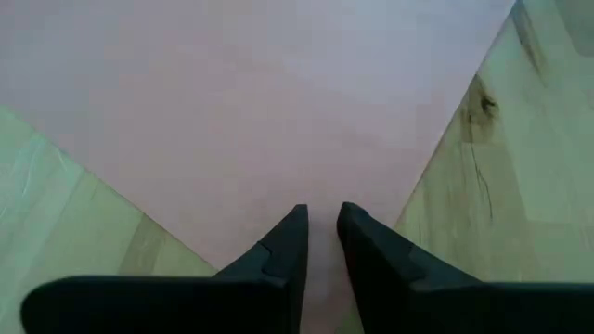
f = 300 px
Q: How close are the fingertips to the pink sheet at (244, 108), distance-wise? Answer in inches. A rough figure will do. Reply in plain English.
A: Measured at the fingertips, my distance to the pink sheet at (244, 108) is 2 inches.
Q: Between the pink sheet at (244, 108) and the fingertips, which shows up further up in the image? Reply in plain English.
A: In the image, the pink sheet at (244, 108) appears further up.
